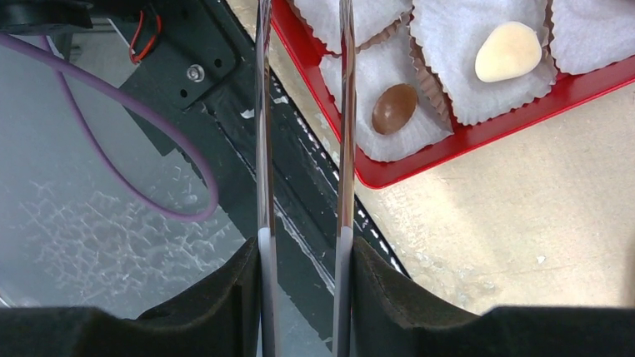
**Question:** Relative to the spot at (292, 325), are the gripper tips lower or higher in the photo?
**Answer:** Higher.

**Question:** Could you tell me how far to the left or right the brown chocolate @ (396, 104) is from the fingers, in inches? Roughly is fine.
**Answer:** Right 2 in.

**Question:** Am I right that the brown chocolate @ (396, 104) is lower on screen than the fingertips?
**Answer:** No.

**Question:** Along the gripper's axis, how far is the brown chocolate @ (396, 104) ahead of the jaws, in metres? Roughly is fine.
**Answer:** 0.12 m.

